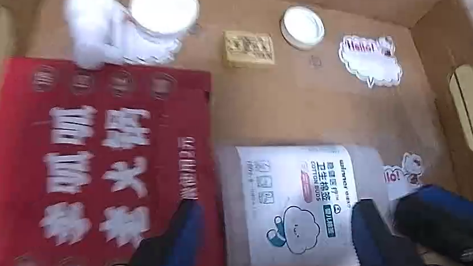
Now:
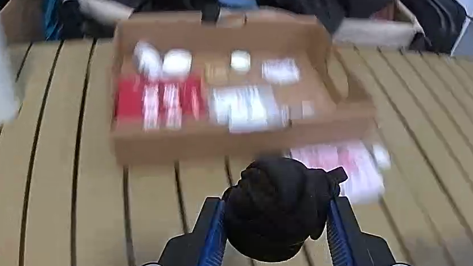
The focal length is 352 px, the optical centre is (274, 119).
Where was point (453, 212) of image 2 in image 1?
out of view
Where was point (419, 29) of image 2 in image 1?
out of view
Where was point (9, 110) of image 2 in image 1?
out of view
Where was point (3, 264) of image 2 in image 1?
out of view
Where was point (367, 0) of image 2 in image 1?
out of view
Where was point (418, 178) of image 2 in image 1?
out of view
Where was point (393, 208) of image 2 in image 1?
out of view
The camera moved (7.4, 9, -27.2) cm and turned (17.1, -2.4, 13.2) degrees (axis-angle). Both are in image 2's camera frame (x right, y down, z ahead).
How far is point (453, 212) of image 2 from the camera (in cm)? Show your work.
In image 1: out of view, so can't triangulate
Estimated depth ≈ 41.9 cm
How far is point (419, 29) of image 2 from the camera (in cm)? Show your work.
In image 1: out of view, so can't triangulate
Estimated depth ≈ 75.2 cm
